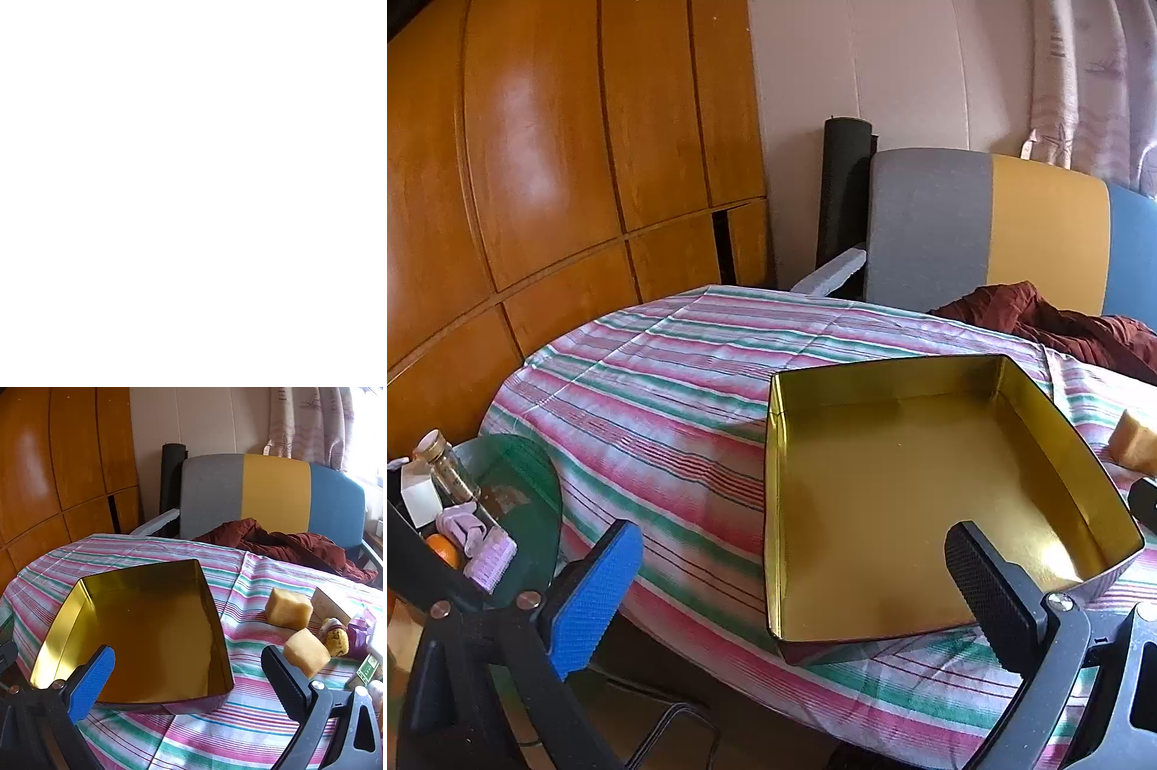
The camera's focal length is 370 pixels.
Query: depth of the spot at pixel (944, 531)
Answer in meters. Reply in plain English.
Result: The distance between the lens and the spot at pixel (944, 531) is 0.249 meters.
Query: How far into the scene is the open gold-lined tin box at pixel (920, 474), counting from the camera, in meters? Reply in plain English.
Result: The image puts the open gold-lined tin box at pixel (920, 474) at a depth of 0.302 meters.
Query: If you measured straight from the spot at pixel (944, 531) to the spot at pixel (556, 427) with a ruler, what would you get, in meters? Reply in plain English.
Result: In the real scene, the spot at pixel (944, 531) and the spot at pixel (556, 427) are separated by 0.479 meters, point to point.
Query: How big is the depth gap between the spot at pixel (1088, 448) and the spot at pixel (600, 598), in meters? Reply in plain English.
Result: From the camera, the spot at pixel (1088, 448) is more distant than the spot at pixel (600, 598) by 0.144 meters.
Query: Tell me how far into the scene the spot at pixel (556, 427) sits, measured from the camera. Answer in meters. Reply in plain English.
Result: The spot at pixel (556, 427) lies at roughly 0.438 meters from the camera.
